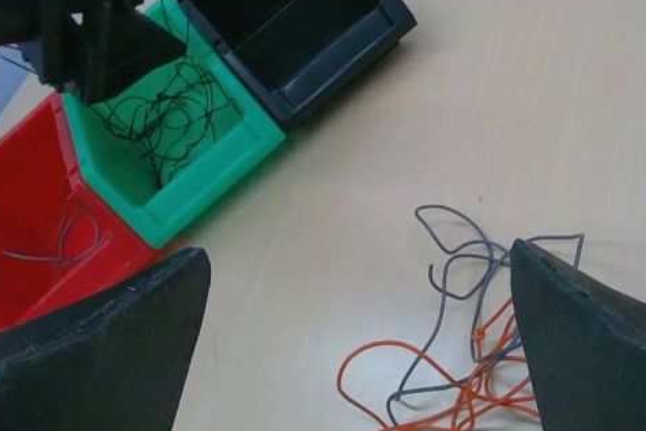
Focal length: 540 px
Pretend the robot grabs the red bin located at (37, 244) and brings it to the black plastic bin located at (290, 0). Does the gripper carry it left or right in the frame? Right.
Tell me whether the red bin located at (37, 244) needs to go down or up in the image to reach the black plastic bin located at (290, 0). Up.
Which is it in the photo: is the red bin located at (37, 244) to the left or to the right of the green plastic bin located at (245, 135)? Left.
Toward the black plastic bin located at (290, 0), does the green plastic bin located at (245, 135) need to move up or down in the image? Up.
